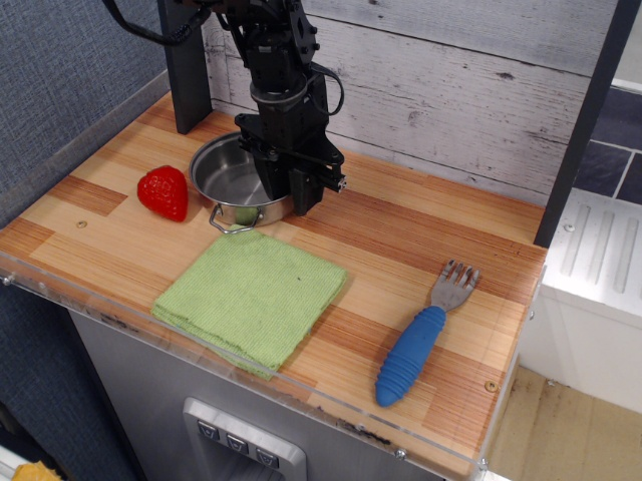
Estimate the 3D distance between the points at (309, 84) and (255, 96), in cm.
4.1
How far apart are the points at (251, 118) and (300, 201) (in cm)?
7.5
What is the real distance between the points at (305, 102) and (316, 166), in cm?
4.8
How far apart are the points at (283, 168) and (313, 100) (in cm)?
7.4
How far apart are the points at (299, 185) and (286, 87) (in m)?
0.079
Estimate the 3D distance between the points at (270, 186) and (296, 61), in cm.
11.6
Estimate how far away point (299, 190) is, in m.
0.461
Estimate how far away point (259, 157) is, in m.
0.469
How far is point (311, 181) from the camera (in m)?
0.454
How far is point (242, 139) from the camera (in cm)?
48.7
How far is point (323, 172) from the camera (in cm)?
44.8
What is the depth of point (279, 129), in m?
0.433
